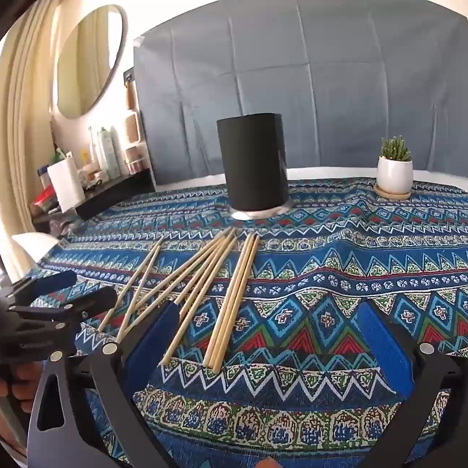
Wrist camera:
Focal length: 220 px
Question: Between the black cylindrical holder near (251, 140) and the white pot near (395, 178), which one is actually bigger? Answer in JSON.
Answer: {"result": "black cylindrical holder"}

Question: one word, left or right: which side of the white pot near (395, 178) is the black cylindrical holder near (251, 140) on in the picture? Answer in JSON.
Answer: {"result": "left"}

